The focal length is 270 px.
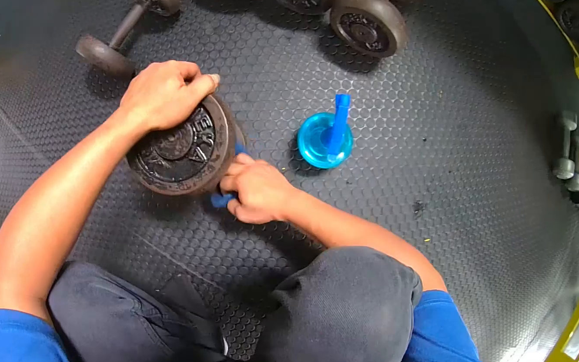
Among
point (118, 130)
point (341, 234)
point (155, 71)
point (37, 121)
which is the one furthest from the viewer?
point (37, 121)

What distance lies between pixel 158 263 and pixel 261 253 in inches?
8.86

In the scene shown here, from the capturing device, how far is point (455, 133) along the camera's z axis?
0.53 m

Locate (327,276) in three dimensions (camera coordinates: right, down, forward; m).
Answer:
(0.032, 0.076, 0.204)

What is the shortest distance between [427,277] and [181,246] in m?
0.45

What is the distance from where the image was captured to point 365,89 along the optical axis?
0.51 meters

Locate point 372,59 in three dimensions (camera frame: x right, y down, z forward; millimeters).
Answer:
(186, -250, 511)

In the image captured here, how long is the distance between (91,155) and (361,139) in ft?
1.51

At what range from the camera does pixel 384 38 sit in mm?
414

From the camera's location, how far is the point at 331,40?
1.669ft

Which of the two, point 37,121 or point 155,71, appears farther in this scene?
point 37,121

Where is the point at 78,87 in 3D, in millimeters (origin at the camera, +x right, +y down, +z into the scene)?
(-512, -223, 477)

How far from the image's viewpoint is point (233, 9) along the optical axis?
49.0cm

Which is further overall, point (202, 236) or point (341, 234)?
point (202, 236)

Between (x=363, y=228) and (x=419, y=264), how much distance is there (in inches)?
3.80

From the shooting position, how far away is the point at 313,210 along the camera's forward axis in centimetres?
36.5

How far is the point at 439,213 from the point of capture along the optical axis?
540 millimetres

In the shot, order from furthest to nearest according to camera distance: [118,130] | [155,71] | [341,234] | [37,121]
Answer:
[37,121] → [341,234] → [155,71] → [118,130]

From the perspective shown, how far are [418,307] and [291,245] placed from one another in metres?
0.30

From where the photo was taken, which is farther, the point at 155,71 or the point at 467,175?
the point at 467,175

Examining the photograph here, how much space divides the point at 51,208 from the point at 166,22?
51.4 cm

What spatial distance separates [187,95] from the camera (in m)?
0.26

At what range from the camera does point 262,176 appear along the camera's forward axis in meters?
0.38
